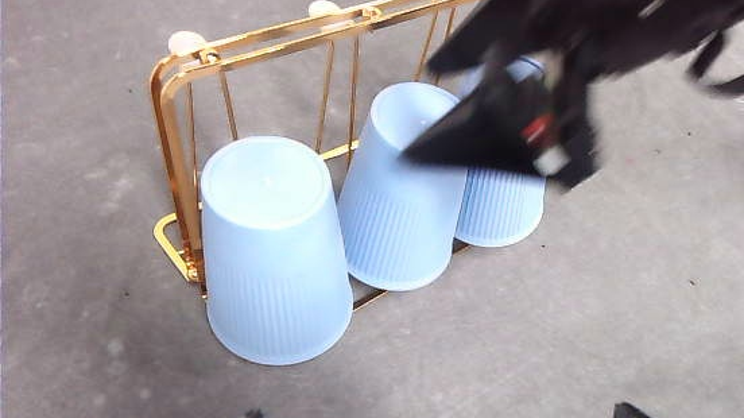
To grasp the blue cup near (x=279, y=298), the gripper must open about 6.7 centimeters.
